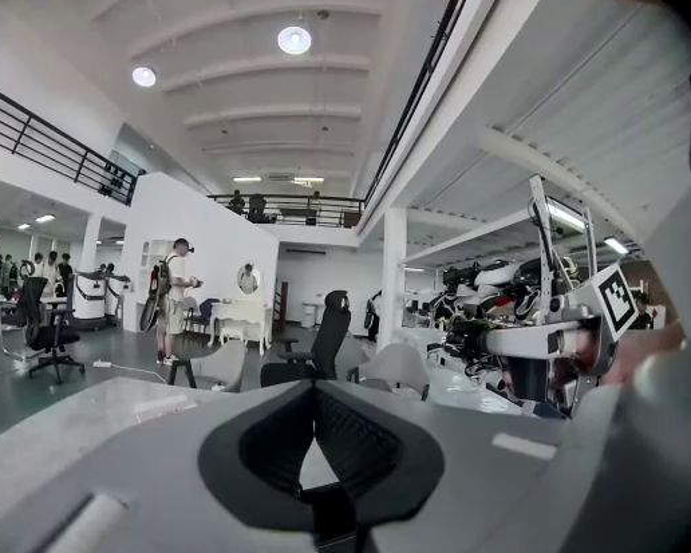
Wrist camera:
Of the spot at pixel (222,170) and the spot at pixel (239,127), the camera is farther from the spot at pixel (222,170).
Of the spot at pixel (217,145) and the spot at pixel (141,336), the camera is farther from the spot at pixel (217,145).
Judging by eye, the spot at pixel (216,268) is 3.40 meters from the camera.
Measured point to point, the spot at pixel (222,170) and the spot at pixel (239,127) are 2.83 meters apart.
The spot at pixel (272,288) and the spot at pixel (449,202) are 3.41 meters apart.
From where the picture was taken, the spot at pixel (449,202) is about 3.13 meters away.
